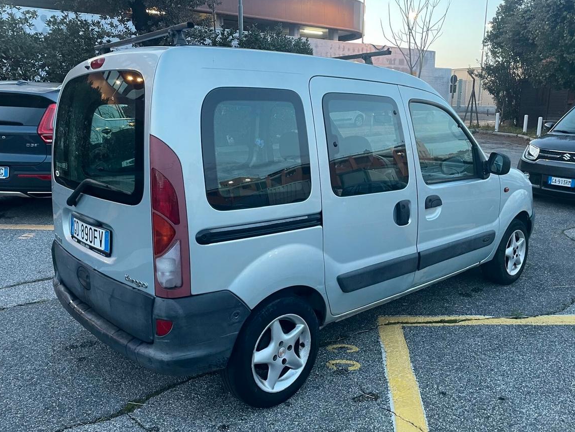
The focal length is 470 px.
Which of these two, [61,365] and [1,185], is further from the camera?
[1,185]

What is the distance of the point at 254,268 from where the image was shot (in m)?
2.33

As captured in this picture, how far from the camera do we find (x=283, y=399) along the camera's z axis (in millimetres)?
2602

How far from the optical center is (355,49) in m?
32.8

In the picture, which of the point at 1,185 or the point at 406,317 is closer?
the point at 406,317

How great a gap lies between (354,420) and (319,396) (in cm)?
27

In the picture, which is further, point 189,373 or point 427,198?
point 427,198

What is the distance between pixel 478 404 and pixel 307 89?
1980 millimetres

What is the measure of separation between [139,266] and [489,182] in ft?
9.33

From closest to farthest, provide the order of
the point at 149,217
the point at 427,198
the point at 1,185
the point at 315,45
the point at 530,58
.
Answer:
the point at 149,217 → the point at 427,198 → the point at 1,185 → the point at 530,58 → the point at 315,45

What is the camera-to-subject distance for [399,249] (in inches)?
123

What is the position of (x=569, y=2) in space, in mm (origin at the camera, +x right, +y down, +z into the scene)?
(9846, -7441, 16205)

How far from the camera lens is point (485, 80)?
22.0m

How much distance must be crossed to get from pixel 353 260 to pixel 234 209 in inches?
36.4

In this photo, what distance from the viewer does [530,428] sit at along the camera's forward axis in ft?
7.97

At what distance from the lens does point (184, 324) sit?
7.15 feet

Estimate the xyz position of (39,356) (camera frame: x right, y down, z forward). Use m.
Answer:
(-1.58, 0.89, 3.05)

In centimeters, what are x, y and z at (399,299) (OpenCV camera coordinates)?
(97, 72, 405)

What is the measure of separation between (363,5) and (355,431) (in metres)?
35.8

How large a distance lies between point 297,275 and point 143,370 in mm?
1199

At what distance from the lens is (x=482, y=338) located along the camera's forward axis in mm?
3348

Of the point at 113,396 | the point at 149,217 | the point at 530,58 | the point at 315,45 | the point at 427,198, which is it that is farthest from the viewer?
the point at 315,45

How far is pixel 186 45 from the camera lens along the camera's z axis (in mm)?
2288
